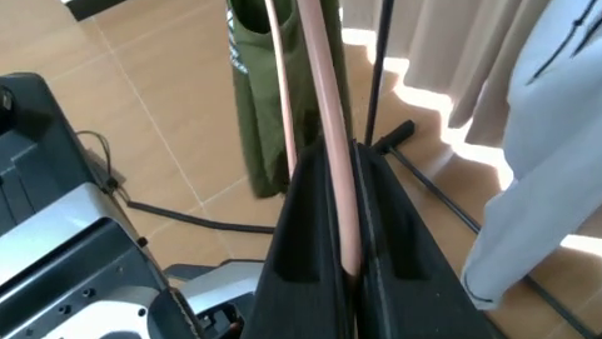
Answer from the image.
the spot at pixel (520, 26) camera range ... 78.7 cm
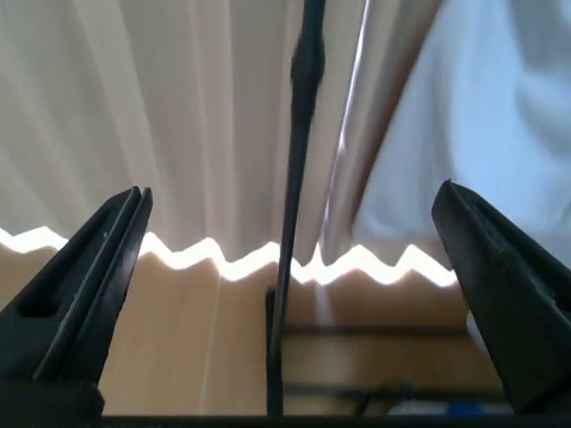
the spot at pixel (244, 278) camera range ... 102.8 cm
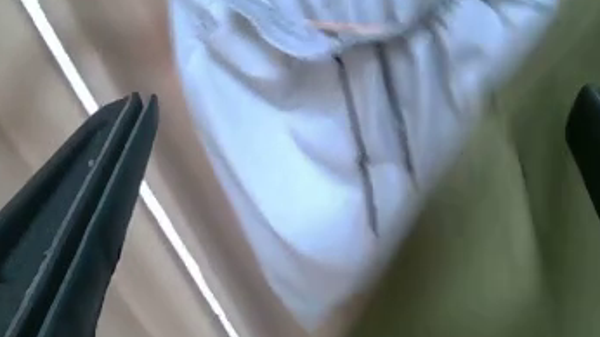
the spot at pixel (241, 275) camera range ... 92.8 cm
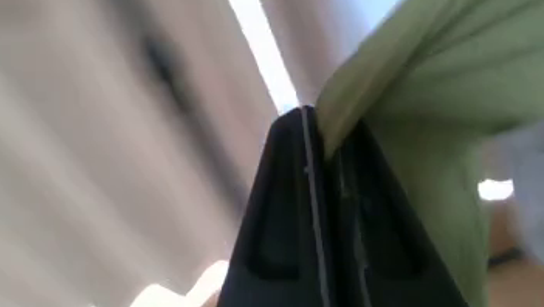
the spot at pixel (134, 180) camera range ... 85.0 cm
